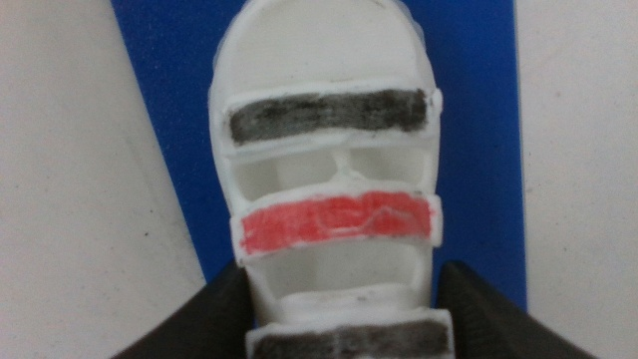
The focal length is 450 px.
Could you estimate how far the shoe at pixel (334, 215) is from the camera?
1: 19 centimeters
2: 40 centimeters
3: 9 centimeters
3
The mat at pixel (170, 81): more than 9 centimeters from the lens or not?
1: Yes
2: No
1
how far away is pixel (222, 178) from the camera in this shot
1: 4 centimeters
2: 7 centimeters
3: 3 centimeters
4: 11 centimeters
4
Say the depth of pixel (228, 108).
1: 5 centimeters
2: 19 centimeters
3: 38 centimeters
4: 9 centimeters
4
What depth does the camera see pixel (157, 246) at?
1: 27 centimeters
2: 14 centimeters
2
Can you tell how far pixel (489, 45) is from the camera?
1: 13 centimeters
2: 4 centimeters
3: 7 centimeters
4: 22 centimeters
1
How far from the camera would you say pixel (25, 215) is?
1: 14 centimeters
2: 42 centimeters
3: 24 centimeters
1
